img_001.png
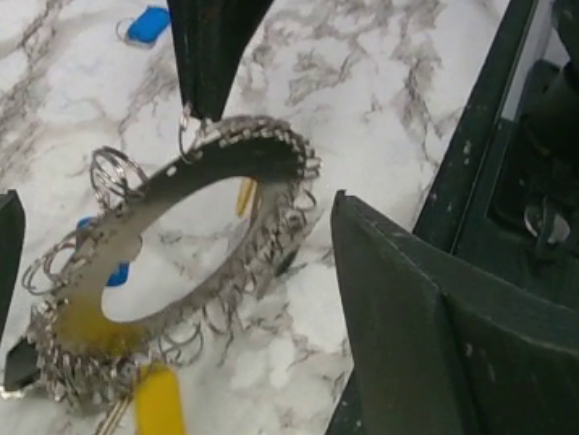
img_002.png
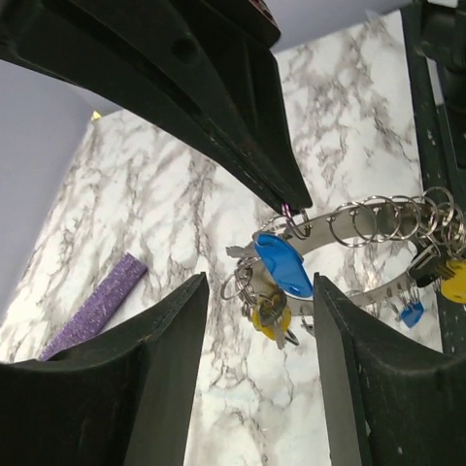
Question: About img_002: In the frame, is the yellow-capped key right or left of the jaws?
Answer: right

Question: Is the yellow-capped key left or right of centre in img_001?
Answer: left

